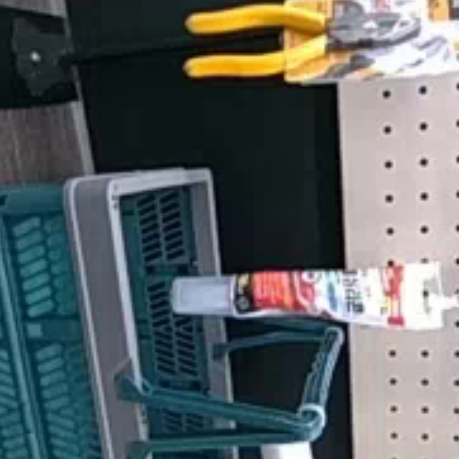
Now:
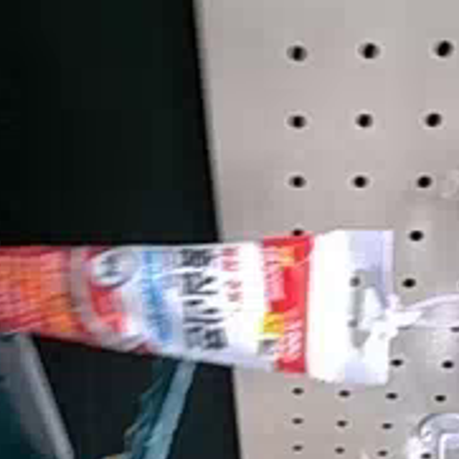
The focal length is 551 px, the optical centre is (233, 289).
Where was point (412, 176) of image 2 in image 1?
[452, 258]
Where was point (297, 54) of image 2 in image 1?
[389, 199]
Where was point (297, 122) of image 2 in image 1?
[390, 232]
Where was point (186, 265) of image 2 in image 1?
[345, 275]
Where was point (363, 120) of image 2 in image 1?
[424, 229]
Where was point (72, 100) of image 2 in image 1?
[267, 230]
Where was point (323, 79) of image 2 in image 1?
[402, 211]
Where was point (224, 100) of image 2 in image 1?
[353, 221]
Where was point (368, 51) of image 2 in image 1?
[424, 197]
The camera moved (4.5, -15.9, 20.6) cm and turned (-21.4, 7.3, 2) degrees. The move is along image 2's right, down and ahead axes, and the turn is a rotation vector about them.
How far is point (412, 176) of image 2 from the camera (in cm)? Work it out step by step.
Match in image 1: (452, 258)
Lens distortion: small
With the camera's turn undone = (452, 258) rotated by (21.4, -7.3, -2) degrees = (386, 35)
Shift in y = 35 - 176 = -141 px
Pixels from centre = 35 - 289 = -254 px
Depth = (focal length × move down - pixels from centre × move ahead) / shift = (551 × (-15.9) - (-254) × 20.6) / (-141) = (-8760.9 - (-5232.4)) / (-141) = -3528.5 / (-141) = 25.0 cm
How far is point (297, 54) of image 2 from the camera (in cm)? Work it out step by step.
Match in image 1: (389, 199)
Lens distortion: small
With the camera's turn undone = (389, 199) rotated by (21.4, -7.3, -2) degrees = (324, -37)
Shift in y = -37 - 54 = -91 px
Pixels from centre = -37 - 289 = -326 px
Depth = (focal length × move down - pixels from centre × move ahead) / shift = (551 × (-15.9) - (-326) × 20.6) / (-91) = (-8760.9 - (-6715.6)) / (-91) = -2045.3 / (-91) = 22.5 cm
